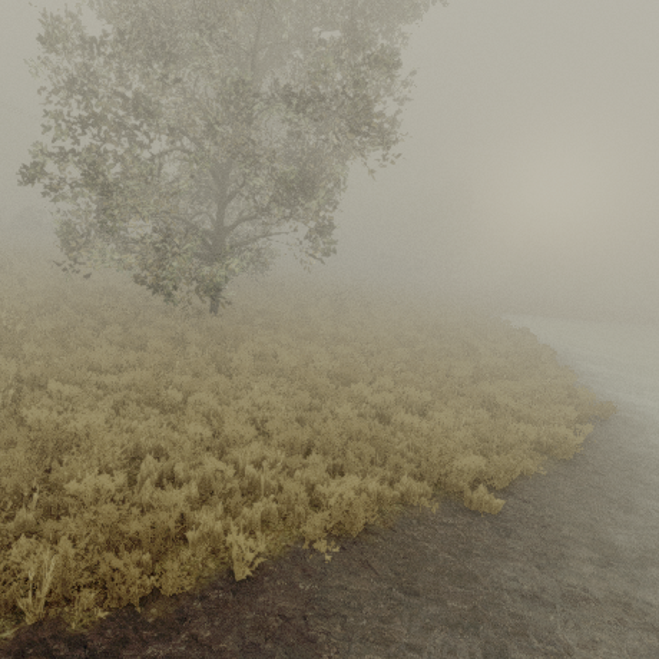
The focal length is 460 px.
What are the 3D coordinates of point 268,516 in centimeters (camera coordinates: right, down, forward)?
(-86, 258, 634)

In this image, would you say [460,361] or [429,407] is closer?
[429,407]

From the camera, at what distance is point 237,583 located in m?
5.14

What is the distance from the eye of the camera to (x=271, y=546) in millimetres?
5830

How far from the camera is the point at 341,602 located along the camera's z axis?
17.0 ft

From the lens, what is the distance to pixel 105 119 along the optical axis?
11284mm

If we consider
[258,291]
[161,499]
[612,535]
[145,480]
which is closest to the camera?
[161,499]

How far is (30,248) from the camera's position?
29506mm

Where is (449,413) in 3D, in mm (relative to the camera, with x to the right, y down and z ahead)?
(2513, 1783, 9977)

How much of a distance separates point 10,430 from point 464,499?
7.06m

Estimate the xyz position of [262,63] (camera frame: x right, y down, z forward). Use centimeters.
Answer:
(-225, -882, 1494)

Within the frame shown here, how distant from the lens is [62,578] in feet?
14.7

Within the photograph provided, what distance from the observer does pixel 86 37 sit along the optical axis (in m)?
11.7

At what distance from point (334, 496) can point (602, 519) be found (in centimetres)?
489

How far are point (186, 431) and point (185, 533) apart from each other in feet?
9.60

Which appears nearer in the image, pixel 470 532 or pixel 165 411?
pixel 470 532

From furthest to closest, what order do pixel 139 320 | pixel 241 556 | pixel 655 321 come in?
pixel 655 321 → pixel 139 320 → pixel 241 556

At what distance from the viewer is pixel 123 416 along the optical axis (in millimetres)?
8287

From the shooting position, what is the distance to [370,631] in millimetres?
4884

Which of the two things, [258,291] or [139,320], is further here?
[258,291]

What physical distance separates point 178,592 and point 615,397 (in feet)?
55.2
